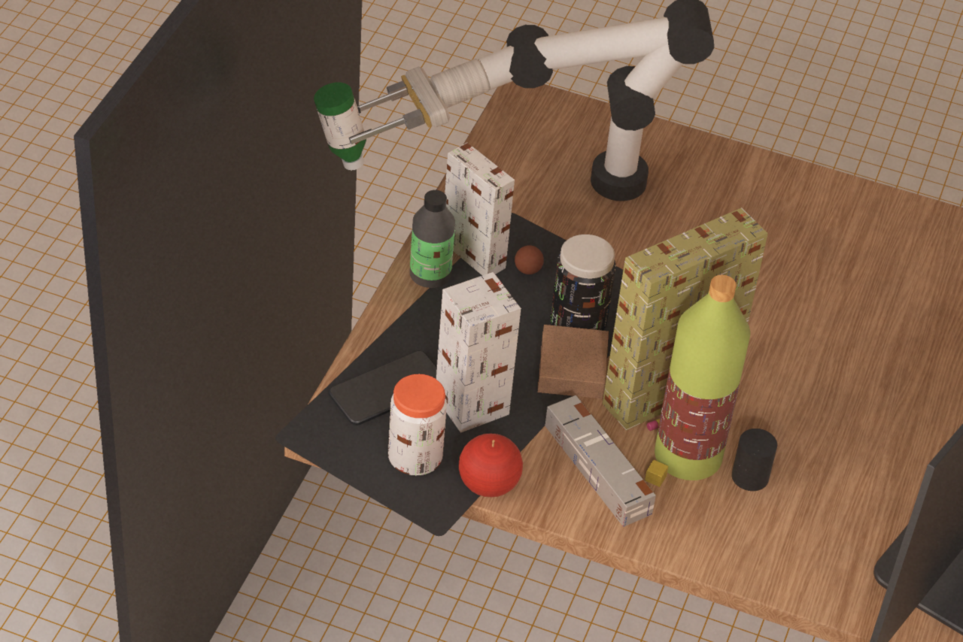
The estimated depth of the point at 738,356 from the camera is 9 ft.
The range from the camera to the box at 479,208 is 10 ft.
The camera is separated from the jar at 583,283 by 9 ft.
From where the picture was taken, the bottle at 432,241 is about 10 ft away.
